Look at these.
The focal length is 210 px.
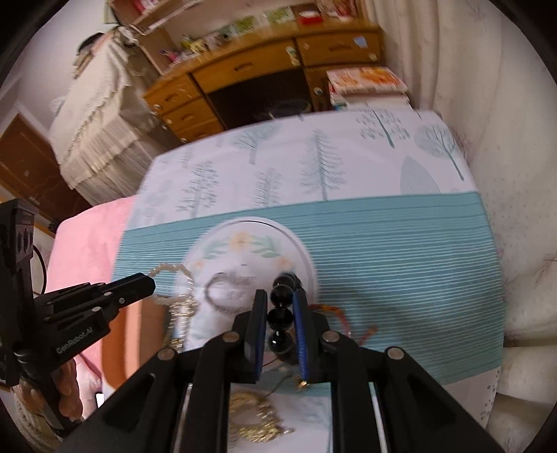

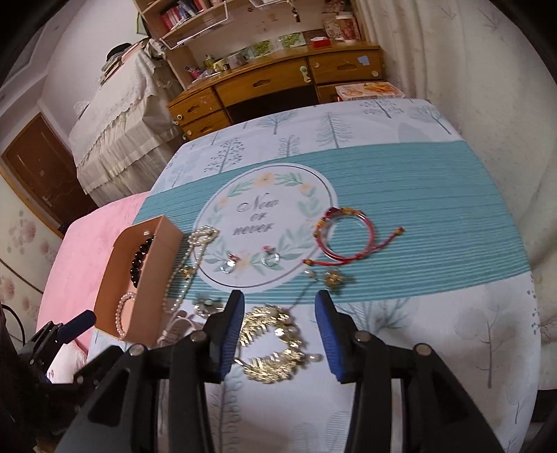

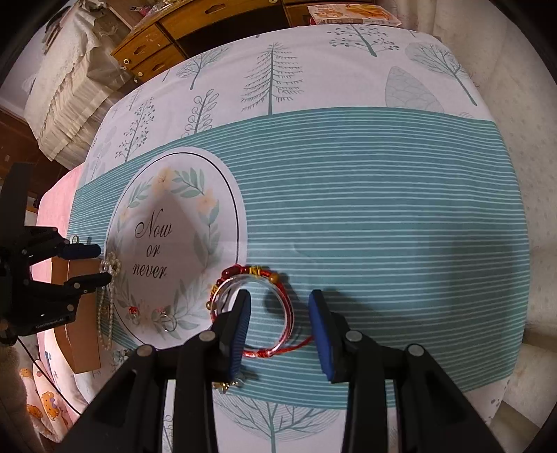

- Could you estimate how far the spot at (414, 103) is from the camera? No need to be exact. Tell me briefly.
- The depth of the spot at (414, 103) is 13 cm.
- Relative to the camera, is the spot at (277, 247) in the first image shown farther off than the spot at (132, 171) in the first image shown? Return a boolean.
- False
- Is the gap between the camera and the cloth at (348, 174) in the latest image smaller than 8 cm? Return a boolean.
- False
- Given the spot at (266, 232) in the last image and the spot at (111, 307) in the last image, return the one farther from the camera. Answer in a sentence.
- Of the spot at (266, 232) in the last image and the spot at (111, 307) in the last image, the more remote from the camera is the spot at (111, 307) in the last image.
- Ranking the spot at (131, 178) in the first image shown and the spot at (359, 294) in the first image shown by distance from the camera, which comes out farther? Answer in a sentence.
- Comparing the spot at (131, 178) in the first image shown with the spot at (359, 294) in the first image shown, the object at greater depth is the spot at (131, 178) in the first image shown.
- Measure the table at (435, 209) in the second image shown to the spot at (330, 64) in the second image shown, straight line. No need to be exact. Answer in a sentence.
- The distance from the table at (435, 209) in the second image shown to the spot at (330, 64) in the second image shown is 91 cm.
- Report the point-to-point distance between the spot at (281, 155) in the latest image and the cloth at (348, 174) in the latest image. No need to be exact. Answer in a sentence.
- The direct distance between the spot at (281, 155) in the latest image and the cloth at (348, 174) in the latest image works out to 5 cm.
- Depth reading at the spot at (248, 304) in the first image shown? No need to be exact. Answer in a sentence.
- From where the picture was taken, the spot at (248, 304) in the first image shown is about 24 cm away.
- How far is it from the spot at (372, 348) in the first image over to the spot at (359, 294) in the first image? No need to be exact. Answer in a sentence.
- The vector from the spot at (372, 348) in the first image to the spot at (359, 294) in the first image has a length of 6 cm.
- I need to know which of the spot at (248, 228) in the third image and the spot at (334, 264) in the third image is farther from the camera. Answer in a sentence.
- Between the spot at (248, 228) in the third image and the spot at (334, 264) in the third image, the greater distance from the camera belongs to the spot at (248, 228) in the third image.
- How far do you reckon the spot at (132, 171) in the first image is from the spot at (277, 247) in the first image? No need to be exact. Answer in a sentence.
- The distance separating the spot at (132, 171) in the first image and the spot at (277, 247) in the first image is roughly 152 cm.
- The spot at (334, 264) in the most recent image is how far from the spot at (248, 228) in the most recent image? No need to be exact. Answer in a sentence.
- From the spot at (248, 228) in the most recent image to the spot at (334, 264) in the most recent image it is 6 cm.
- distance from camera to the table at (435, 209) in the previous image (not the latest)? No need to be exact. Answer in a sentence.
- From where the picture was taken, the table at (435, 209) in the previous image (not the latest) is about 19 cm away.
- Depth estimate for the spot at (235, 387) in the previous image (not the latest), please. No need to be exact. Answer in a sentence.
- The spot at (235, 387) in the previous image (not the latest) lies at roughly 16 cm from the camera.
